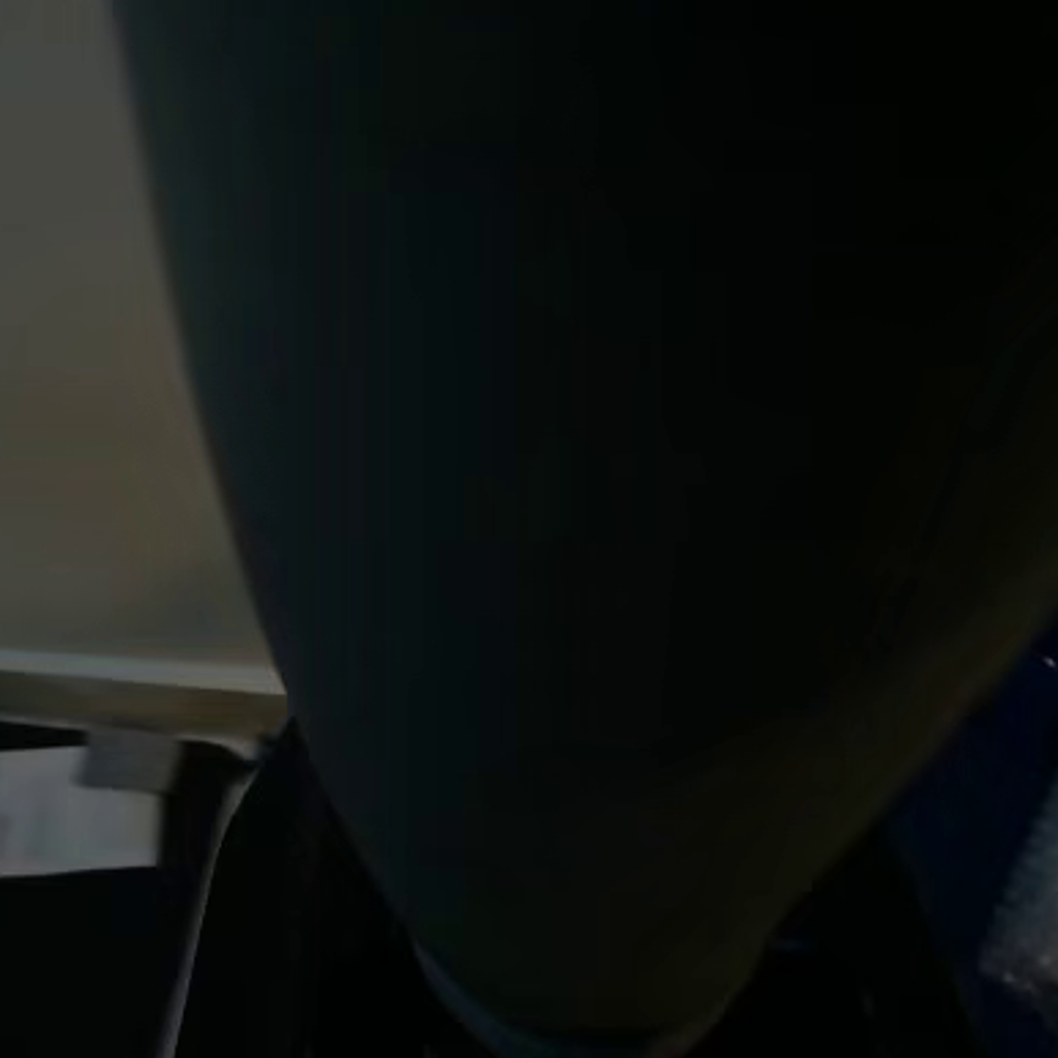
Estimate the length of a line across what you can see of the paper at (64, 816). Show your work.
Physical span ≈ 9.2 cm
Edges: (64, 750), (64, 873)
Span in the image = 873 − 750 = 123 px
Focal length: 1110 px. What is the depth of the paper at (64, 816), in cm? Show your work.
Depth = focal length × physical span ÷ span in the image = 1110 × 9.2 ÷ 123 = 83.0 cm
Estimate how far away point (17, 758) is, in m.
0.85
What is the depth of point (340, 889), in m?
0.07
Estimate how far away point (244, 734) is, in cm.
84.5
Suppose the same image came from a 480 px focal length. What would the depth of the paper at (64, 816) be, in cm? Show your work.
Depth = focal length × physical span ÷ span in the image = 480 × 9.2 ÷ 123 = 35.9 cm
